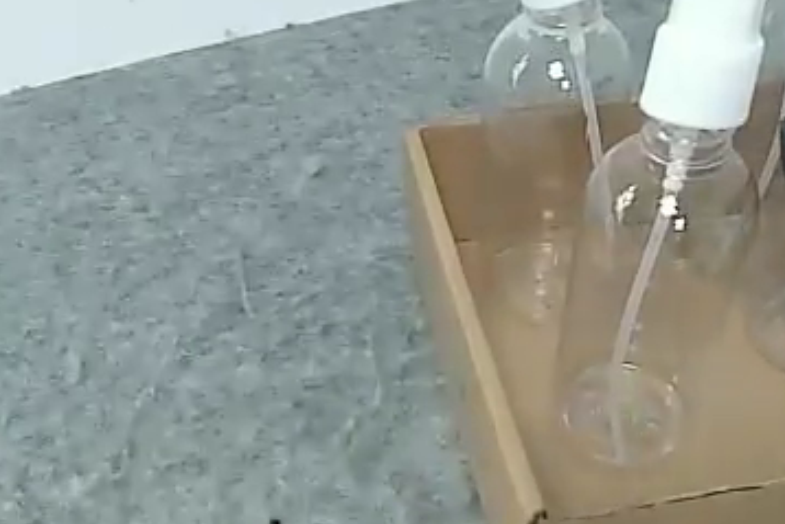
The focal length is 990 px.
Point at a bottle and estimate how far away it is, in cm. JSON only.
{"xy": [672, 198], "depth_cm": 20.2}
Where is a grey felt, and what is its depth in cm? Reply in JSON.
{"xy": [29, 345], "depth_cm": 29.4}
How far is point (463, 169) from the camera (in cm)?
29.0
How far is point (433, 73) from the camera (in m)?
0.364
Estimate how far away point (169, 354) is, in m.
0.288
